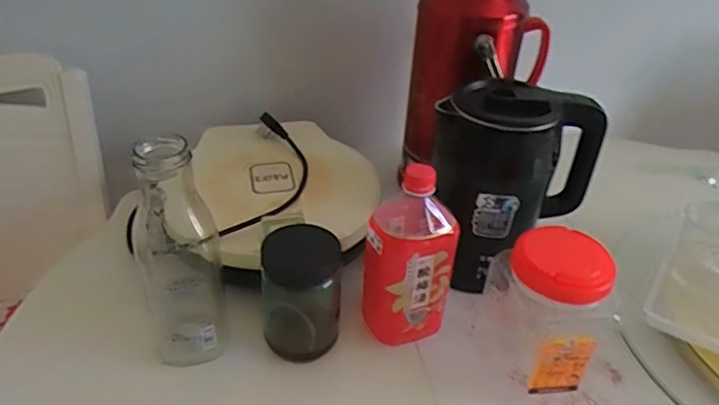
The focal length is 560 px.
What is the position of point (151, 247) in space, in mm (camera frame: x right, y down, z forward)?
(-235, 51, 626)

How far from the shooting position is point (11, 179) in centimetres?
93.9

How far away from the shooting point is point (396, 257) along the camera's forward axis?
1.909ft

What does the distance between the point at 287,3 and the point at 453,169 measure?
0.315 m

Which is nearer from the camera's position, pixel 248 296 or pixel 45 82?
pixel 248 296

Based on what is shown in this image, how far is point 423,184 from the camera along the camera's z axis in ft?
1.844

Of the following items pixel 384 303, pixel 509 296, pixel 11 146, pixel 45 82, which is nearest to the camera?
pixel 384 303

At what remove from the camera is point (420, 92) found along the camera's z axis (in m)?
0.860

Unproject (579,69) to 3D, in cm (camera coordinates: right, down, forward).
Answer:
(42.4, -25.7, 110.9)

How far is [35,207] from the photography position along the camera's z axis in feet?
3.277

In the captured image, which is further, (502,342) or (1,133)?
(1,133)

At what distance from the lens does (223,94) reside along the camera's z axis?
964 mm

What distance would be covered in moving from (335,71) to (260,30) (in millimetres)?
250

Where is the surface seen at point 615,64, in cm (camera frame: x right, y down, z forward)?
(49.4, -26.8, 111.5)

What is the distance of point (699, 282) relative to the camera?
0.688 meters

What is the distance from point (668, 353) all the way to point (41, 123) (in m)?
0.931

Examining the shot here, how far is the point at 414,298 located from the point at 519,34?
0.408 m

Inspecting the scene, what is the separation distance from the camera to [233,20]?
2.436ft

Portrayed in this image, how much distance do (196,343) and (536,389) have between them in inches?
14.20

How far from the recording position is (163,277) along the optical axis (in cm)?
64.7

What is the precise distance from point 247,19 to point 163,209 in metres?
0.320

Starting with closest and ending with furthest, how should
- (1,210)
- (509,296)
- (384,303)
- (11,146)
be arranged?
(384,303) → (509,296) → (11,146) → (1,210)

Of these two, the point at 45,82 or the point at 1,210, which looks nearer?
the point at 45,82
